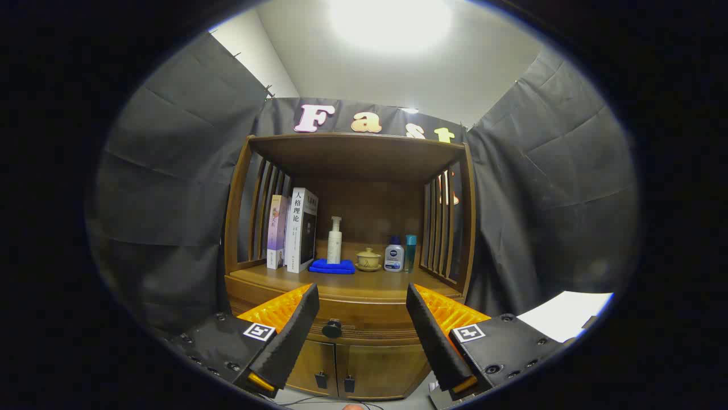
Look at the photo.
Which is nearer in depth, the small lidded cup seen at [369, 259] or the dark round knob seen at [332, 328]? dark round knob
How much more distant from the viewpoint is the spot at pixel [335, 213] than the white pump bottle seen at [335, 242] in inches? 4.8
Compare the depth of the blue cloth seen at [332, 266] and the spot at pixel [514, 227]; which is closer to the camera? blue cloth seen at [332, 266]
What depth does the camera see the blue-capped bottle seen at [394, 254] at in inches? 23.0
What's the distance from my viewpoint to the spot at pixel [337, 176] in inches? 26.7
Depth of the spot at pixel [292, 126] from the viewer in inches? 42.4
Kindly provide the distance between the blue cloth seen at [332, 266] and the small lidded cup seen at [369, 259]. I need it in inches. 4.6
